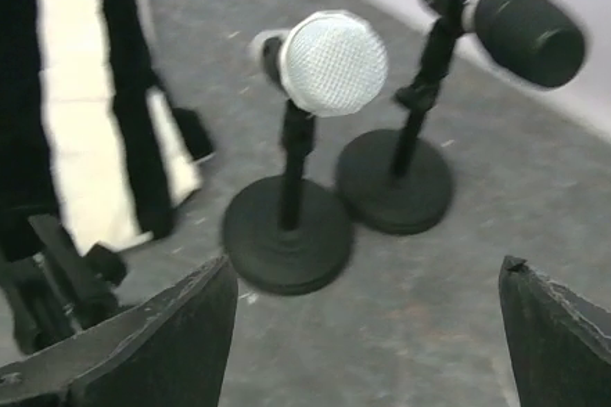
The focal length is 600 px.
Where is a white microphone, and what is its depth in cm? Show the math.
Pixel: (326, 58)
Edges: (295, 25), (368, 103)
Span in pixels = sqrt((368 - 295)**2 + (103 - 25)**2) = 107 px
Actual span ~ 5.1 cm
Depth = focal length * actual span / span in pixels = 600 * 5.1 / 107 = 28.6 cm
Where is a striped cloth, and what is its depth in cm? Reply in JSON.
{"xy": [20, 121], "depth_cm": 49.5}
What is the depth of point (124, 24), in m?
0.57
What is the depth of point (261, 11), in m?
0.66
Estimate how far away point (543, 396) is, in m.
0.11
